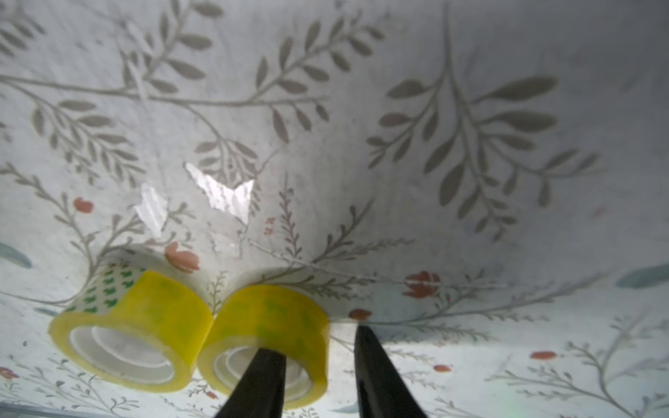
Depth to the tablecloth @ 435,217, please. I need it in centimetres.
Approximately 6.7cm.
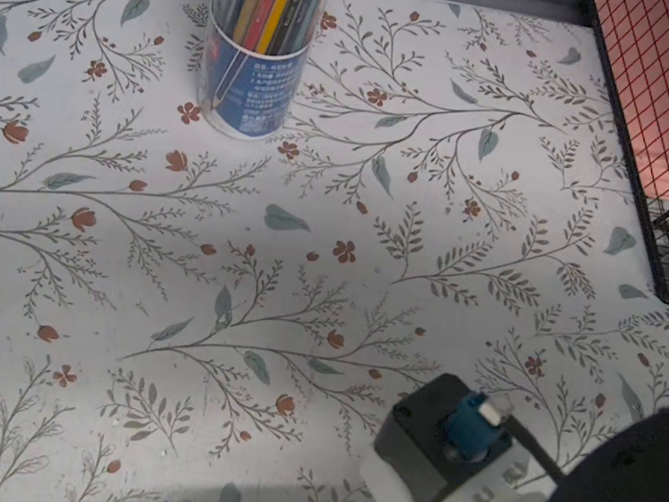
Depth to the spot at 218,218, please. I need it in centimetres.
Approximately 37.3cm.
